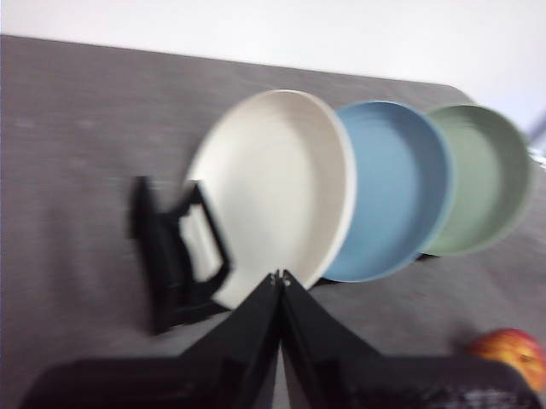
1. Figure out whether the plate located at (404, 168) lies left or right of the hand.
Hmm, right.
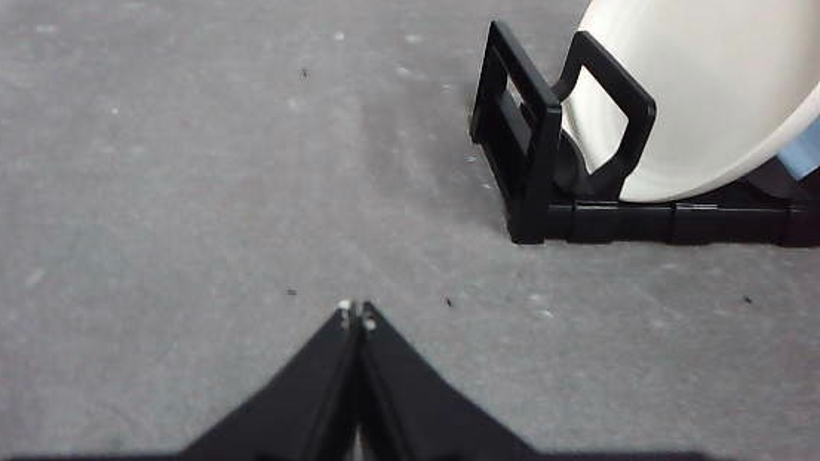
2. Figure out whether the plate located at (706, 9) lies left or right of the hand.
Hmm, right.
